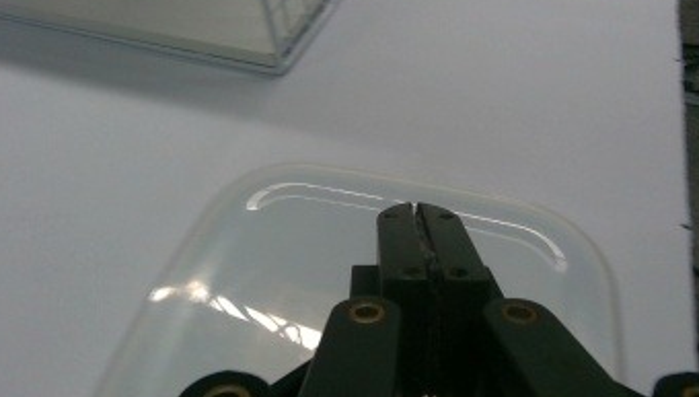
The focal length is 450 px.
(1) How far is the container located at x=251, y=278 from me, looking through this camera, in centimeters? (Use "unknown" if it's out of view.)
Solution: Roughly 20.6 centimetres from the viewpoint.
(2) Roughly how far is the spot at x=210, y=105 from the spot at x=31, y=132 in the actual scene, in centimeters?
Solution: Around 10.8 centimetres.
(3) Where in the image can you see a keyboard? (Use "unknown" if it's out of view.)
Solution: unknown
